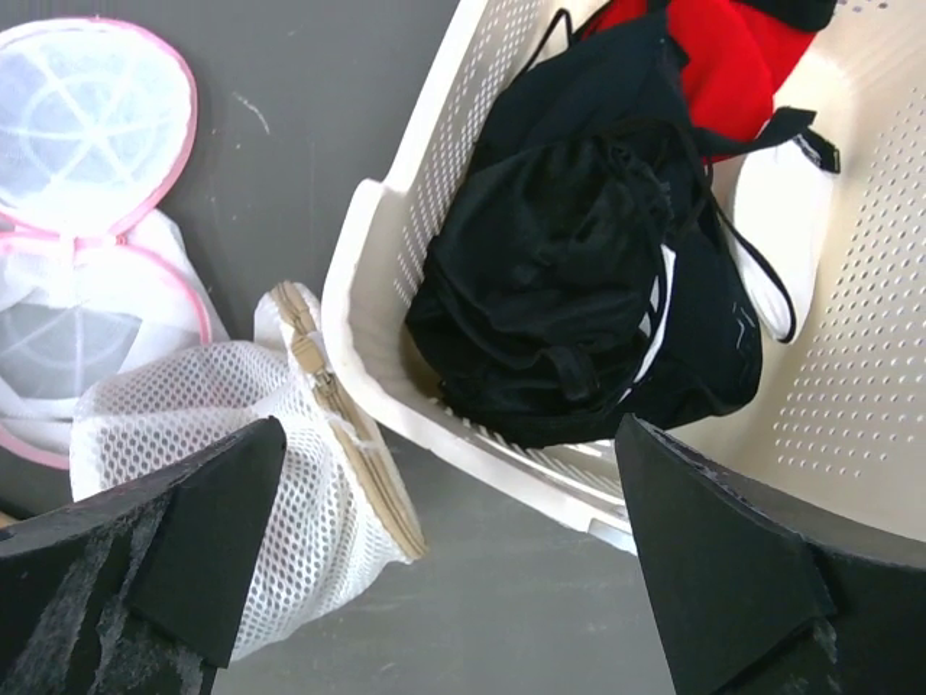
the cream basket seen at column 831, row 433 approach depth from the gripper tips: 78 millimetres
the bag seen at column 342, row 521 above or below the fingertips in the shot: below
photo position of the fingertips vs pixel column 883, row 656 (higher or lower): higher
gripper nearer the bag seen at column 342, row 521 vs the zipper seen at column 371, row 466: the zipper
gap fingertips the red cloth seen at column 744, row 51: 326 millimetres
